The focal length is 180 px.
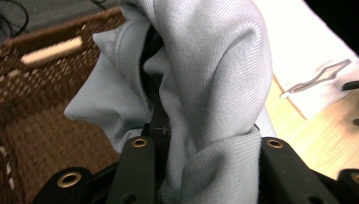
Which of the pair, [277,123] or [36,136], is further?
[277,123]

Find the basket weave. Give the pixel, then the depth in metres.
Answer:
(46, 128), 0.296 metres

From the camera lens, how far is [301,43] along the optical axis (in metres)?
0.485

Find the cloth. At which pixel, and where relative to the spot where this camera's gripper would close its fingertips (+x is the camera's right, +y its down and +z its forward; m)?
[212, 84], offset (0.003, -0.014, -0.045)

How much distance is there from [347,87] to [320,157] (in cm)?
19.6

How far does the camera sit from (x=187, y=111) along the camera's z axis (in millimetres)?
77

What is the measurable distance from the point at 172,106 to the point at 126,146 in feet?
0.088

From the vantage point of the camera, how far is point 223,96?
65 millimetres

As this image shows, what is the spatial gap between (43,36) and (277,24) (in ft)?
1.739

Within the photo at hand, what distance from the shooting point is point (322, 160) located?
0.369m

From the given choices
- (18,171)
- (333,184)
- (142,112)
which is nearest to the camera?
(333,184)

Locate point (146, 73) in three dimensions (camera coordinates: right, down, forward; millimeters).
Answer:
(-20, -17, 108)

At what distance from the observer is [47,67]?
0.912 ft

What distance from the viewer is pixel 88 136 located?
0.991ft

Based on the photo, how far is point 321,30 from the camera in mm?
518

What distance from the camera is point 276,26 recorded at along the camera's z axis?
1.624ft

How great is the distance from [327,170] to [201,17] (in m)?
0.441

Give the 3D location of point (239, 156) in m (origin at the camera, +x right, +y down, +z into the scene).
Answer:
(0.020, 0.018, 0.061)

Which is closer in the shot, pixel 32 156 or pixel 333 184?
pixel 333 184
